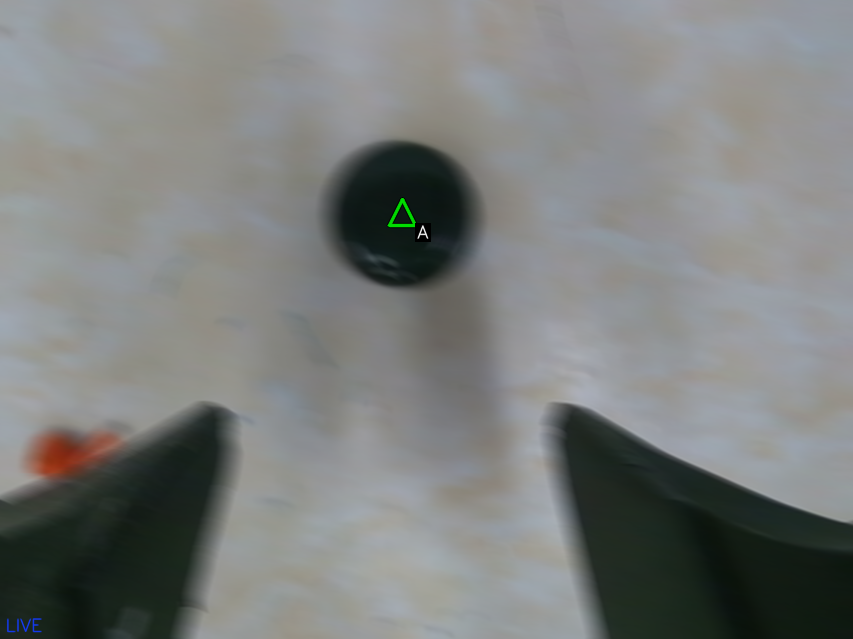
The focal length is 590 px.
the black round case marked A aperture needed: 2 inches
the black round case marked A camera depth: 8 inches
